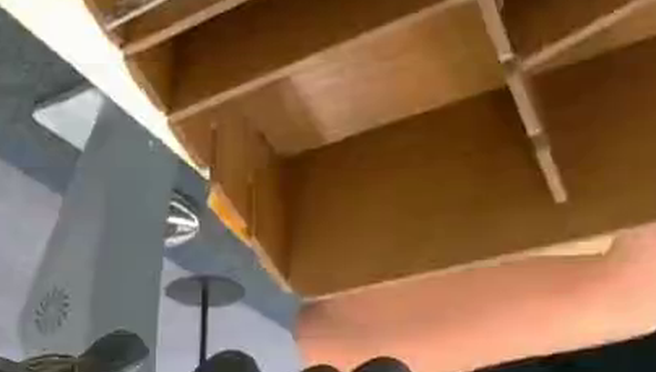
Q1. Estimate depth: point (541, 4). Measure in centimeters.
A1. 19.9 cm

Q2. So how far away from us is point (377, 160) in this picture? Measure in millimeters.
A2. 269 mm

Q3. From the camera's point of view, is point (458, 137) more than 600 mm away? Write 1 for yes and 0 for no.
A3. 0

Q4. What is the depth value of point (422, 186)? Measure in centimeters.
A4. 25.5 cm

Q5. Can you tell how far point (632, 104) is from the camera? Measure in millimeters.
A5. 239 mm

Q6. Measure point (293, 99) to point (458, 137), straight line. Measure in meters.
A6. 0.060 m

